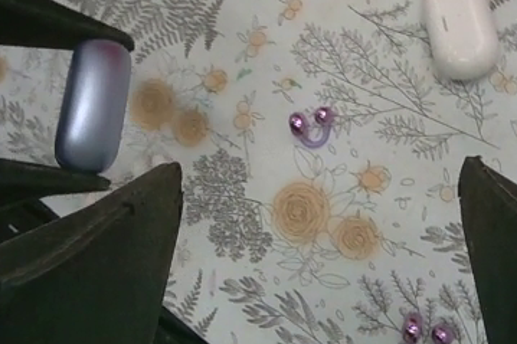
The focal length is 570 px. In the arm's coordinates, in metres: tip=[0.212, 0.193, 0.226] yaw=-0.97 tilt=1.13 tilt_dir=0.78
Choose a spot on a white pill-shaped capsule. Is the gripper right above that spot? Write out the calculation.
White pill-shaped capsule: pixel (458, 15)
Where the gripper would land: (446, 208)
Error right in the picture ≈ 0.017 m
Error up in the picture ≈ 0.113 m
Picture right, in the arm's axes = (cos(yaw), sin(yaw)) = (cos(-0.97), sin(-0.97)) = (0.565, -0.825)
Picture up, in the arm's axes = (-sin(yaw), cos(yaw)) = (0.825, 0.565)
Move = error right × picture right + error up × picture up = 0.017 × (0.565, -0.825) + 0.113 × (0.825, 0.565) = (0.103, 0.050) m
Goal = tip + move = (0.212, 0.193) + (0.103, 0.050) = (0.315, 0.243) m
Length of the move = √(0.103² + 0.050²) = 0.114 m
Lined up (within 0.02 m)? 0.114 ≥ 0.02, so no
